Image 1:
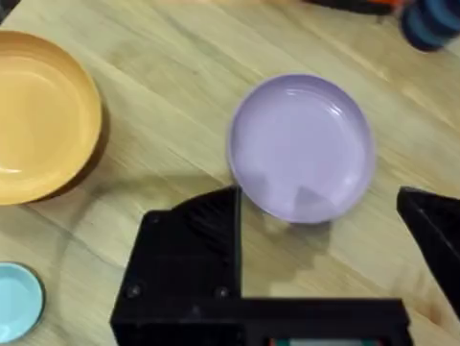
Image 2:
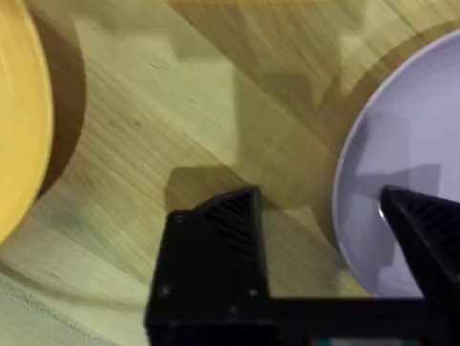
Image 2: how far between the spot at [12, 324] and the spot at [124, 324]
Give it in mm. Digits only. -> 68
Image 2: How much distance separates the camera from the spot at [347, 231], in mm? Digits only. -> 209
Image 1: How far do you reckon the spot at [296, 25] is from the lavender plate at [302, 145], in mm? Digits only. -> 165
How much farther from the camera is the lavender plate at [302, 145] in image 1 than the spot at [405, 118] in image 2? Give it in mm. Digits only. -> 231
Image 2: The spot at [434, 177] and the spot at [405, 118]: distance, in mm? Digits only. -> 44
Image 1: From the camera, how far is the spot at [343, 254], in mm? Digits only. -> 417
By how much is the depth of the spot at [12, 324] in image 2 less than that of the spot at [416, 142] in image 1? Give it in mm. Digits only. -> 229
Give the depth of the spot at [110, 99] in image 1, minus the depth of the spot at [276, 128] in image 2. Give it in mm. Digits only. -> 219
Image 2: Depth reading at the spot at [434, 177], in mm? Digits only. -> 212
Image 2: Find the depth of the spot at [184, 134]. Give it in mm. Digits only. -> 200
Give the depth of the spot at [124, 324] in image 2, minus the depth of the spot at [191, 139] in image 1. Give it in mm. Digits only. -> -195
